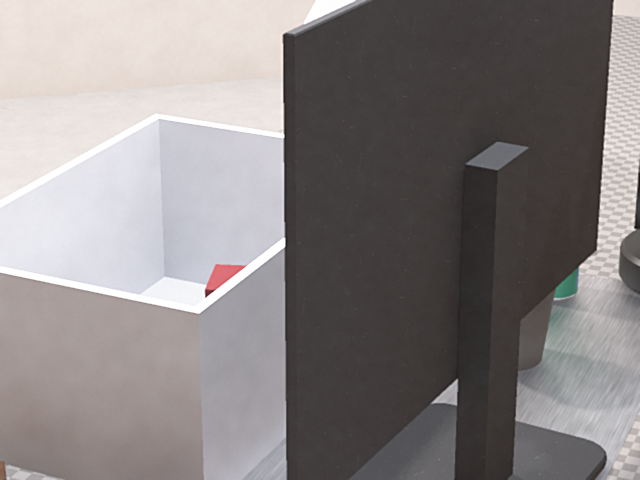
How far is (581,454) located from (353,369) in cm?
32.9

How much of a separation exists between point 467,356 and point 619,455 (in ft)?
0.68

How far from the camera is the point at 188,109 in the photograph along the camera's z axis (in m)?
4.35

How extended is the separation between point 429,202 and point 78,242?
48.4cm

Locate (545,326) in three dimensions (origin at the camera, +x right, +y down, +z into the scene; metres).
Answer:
(0.200, 0.077, 1.515)

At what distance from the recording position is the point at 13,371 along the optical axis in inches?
52.33

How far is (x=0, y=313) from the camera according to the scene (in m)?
1.31

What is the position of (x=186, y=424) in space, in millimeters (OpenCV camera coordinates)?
(-99, 137, 1272)

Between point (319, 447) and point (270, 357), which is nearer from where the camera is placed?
point (319, 447)

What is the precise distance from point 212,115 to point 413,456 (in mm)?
3006

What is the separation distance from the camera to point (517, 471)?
1338 millimetres

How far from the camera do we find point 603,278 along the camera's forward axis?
67.29 inches

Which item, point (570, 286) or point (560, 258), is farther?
point (570, 286)

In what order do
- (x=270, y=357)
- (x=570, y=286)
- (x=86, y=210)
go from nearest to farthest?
(x=270, y=357) → (x=86, y=210) → (x=570, y=286)

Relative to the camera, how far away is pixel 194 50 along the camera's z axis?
14.823 feet

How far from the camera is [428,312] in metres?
1.20

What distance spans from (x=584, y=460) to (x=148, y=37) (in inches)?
128.48

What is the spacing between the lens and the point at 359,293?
1093 mm

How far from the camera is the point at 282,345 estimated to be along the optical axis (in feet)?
4.51

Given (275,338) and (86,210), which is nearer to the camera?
(275,338)

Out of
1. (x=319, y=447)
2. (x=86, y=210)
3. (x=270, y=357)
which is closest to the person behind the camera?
(x=319, y=447)

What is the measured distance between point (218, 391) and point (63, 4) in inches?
127.27

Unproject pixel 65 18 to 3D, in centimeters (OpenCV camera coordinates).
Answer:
(-65.5, -57.0, 439.4)
